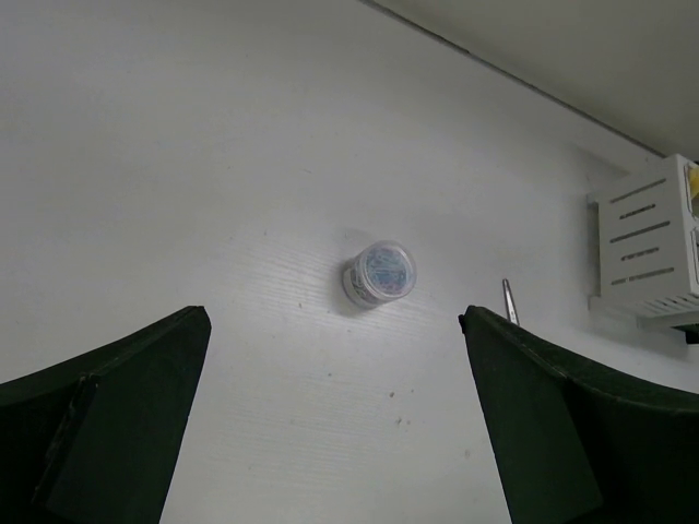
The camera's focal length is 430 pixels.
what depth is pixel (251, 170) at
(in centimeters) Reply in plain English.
The distance between the lens and pixel (251, 170) is 43.6 centimeters.

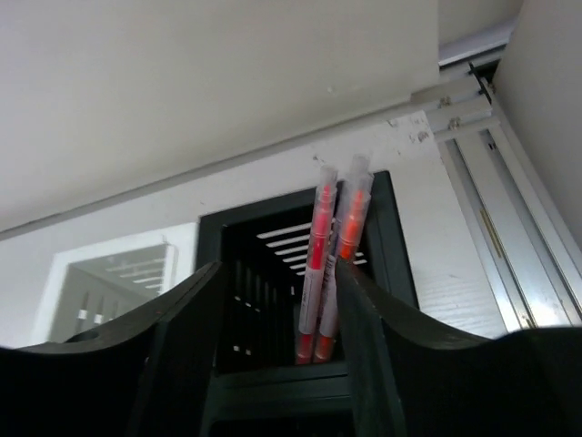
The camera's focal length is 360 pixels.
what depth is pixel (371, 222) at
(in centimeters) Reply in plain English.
The distance between the lens and pixel (371, 222) is 16.5 centimeters.

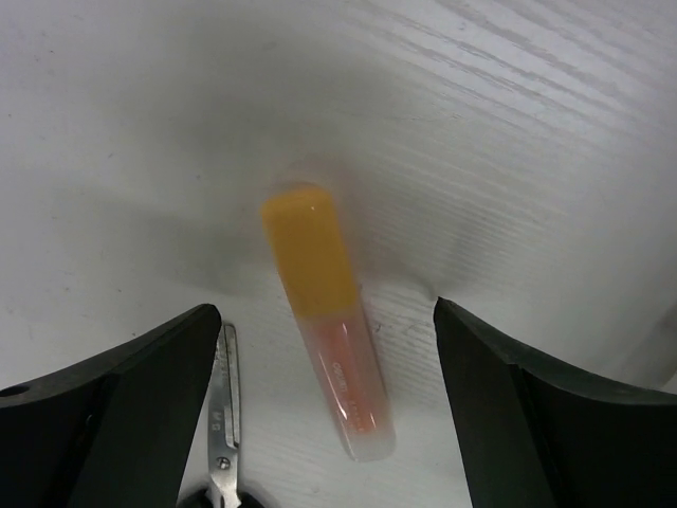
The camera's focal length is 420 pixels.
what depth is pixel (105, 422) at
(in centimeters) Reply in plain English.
The distance between the lens and pixel (105, 422) is 7.7 centimeters.

